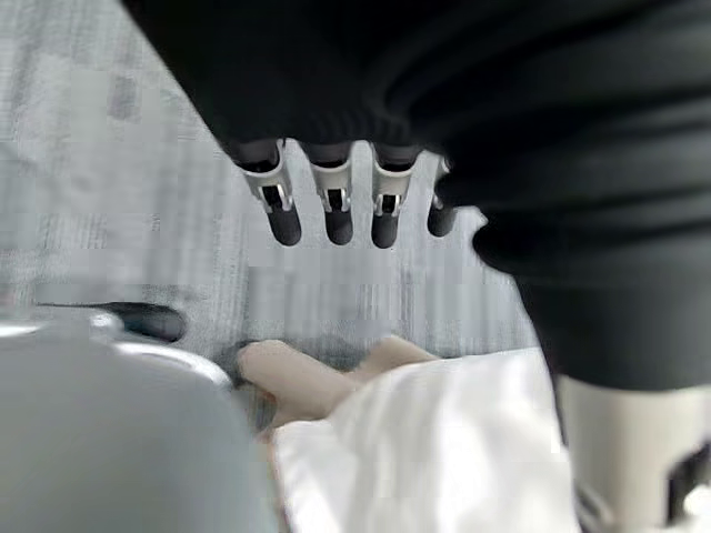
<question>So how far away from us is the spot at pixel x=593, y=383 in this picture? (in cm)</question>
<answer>6.9 centimetres from the camera.</answer>
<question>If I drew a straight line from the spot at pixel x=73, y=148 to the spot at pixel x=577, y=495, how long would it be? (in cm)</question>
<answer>It comes to 64.2 centimetres.</answer>
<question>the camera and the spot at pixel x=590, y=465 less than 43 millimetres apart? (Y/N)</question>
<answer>N</answer>
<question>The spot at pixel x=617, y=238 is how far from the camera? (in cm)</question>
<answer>5.4 centimetres.</answer>
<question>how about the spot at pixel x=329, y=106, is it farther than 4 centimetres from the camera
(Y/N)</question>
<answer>Y</answer>
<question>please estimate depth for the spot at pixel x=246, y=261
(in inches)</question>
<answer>Estimated at 22.5 inches.</answer>
